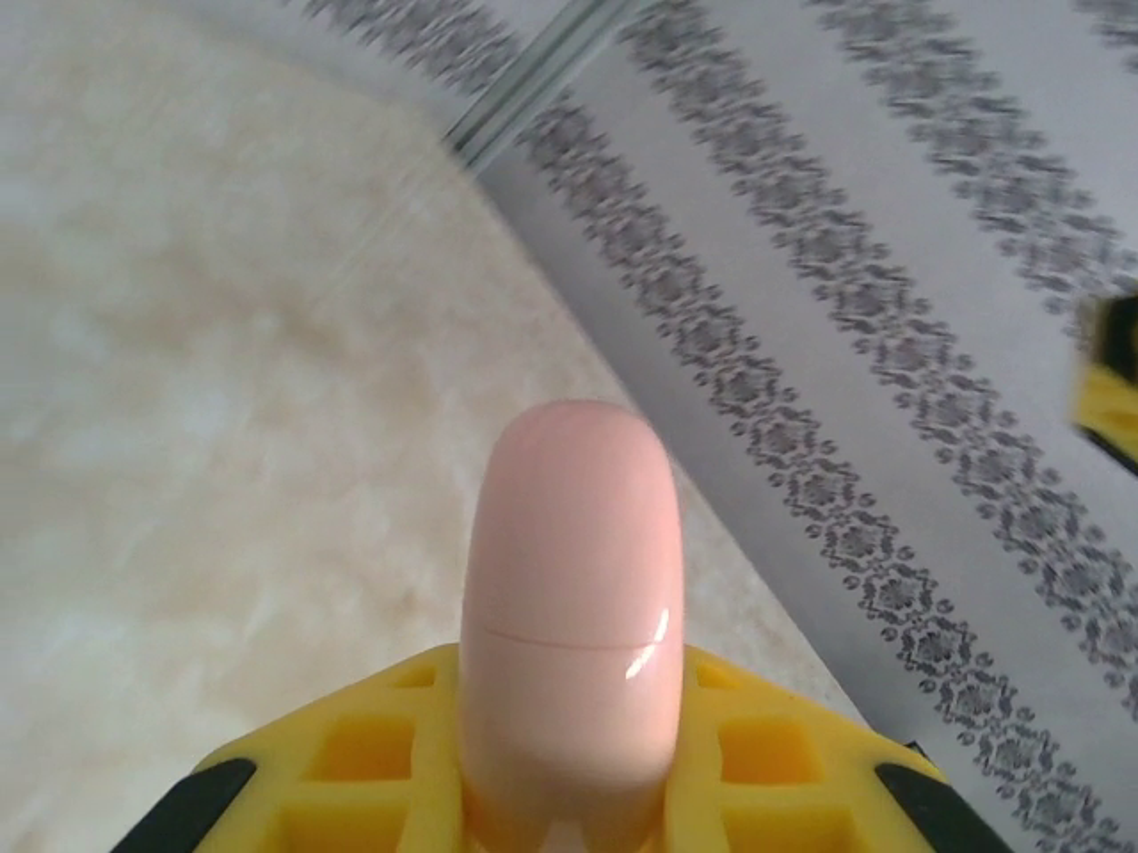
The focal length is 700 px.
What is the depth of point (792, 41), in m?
0.591
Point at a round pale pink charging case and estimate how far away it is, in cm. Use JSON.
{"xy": [569, 585], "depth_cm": 5.9}
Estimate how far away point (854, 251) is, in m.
0.605
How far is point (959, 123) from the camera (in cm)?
55.9
